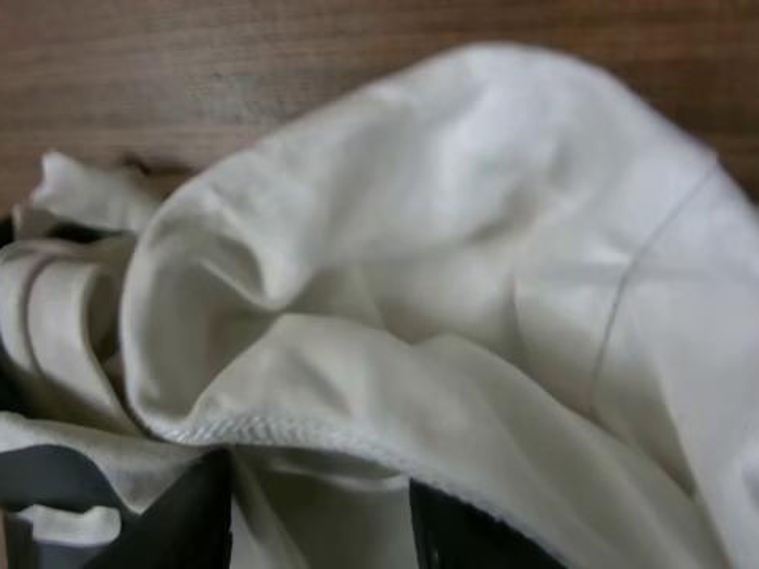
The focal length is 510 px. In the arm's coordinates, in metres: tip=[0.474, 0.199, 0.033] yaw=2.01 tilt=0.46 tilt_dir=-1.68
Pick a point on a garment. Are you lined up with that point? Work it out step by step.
Garment: pixel (460, 297)
Spot straight below the gripper: (395, 388)
Offset right in the image ≈ 0.018 m
Offset up in the image ≈ 0.028 m
Image right, in the arm's axes = (cos(yaw), sin(yaw)) = (cos(2.01), sin(2.01)) = (-0.425, 0.905)
Image up, in the arm's axes = (-sin(yaw), cos(yaw)) = (-0.905, -0.425)
Move = offset right * image right + offset up * image up = 0.018 * (-0.425, 0.905) + 0.028 * (-0.905, -0.425) = (-0.033, 0.004) m
New position = tip + move = (0.474, 0.199) + (-0.033, 0.004) = (0.441, 0.203) m
Distance to move = sqrt((-0.033)^2 + 0.004^2) = 0.033 m
Lined up (within 0.02 m)? 0.033 >= 0.02, so no
